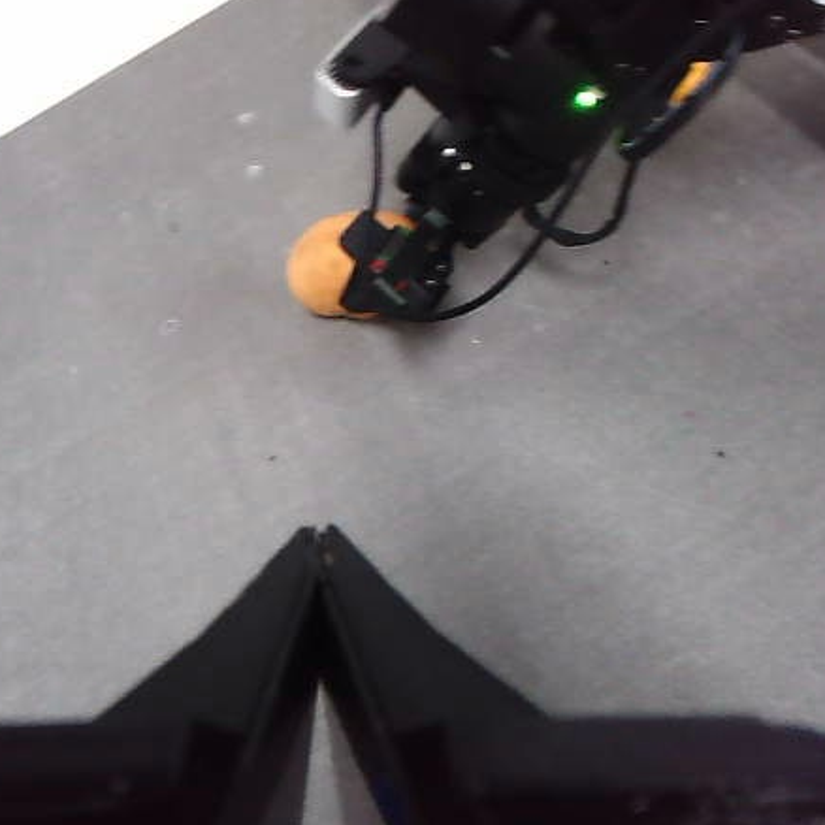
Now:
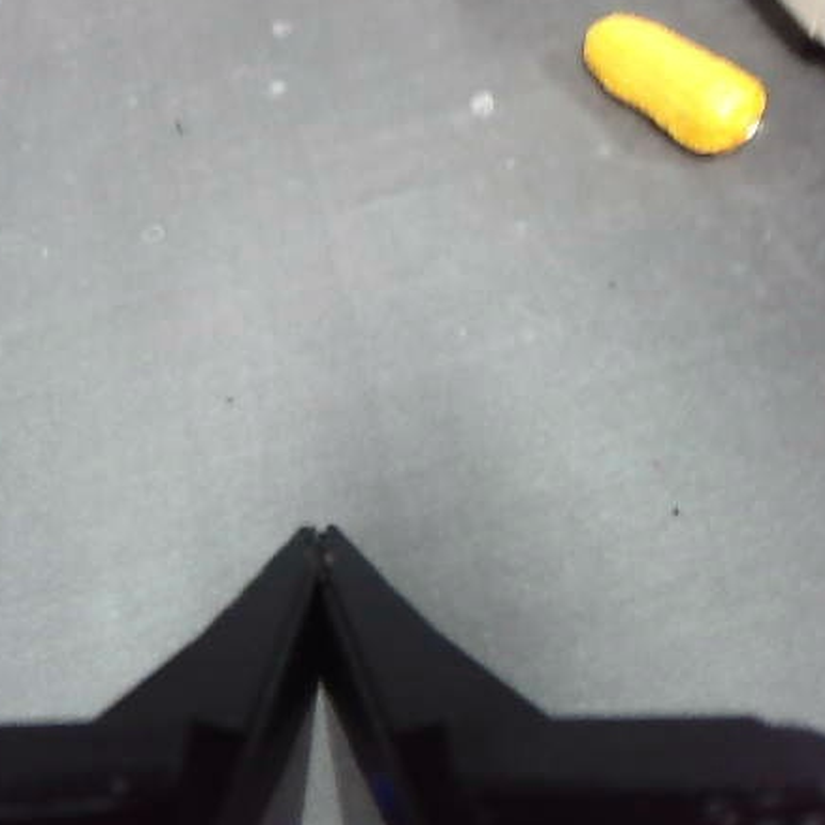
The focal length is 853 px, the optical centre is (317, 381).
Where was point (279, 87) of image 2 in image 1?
[256, 169]
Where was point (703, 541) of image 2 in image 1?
[760, 476]
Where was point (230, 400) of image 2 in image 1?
[274, 458]
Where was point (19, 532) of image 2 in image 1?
[103, 630]
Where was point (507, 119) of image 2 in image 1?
hidden
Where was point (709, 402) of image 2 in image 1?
[730, 345]
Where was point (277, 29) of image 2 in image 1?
[242, 119]
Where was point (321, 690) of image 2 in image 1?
on the gripper
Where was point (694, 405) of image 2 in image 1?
[717, 352]
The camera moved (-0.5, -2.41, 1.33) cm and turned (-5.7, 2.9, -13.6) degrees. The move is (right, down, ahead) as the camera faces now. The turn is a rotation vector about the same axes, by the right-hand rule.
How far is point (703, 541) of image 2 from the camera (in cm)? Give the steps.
Same point in image 1: (760, 476)
Lens distortion: small
Corrected for the turn = (760, 476) rotated by (5.7, -2.9, 13.6) degrees = (679, 483)
Disparity in y = 483 - 541 = -58 px
Pixels from centre = 483 - 381 = 102 px
Depth = (focal length * move down - pixels from centre * move ahead) / disparity = (853 * (-2.41) - 102 * 1.33) / (-58) = (-2055.73 - 135.66) / (-58) = -2191.39 / (-58) = 37.8 cm
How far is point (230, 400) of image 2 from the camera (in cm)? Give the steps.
Same point in image 1: (274, 458)
Lens distortion: small
Corrected for the turn = (274, 458) rotated by (5.7, -2.9, 13.6) degrees = (224, 356)
Disparity in y = 356 - 400 = -44 px
Pixels from centre = 356 - 381 = -25 px
Depth = (focal length * move down - pixels from centre * move ahead) / disparity = (853 * (-2.41) - (-25) * 1.33) / (-44) = (-2055.73 - (-33.25)) / (-44) = -2022.48 / (-44) = 46.0 cm
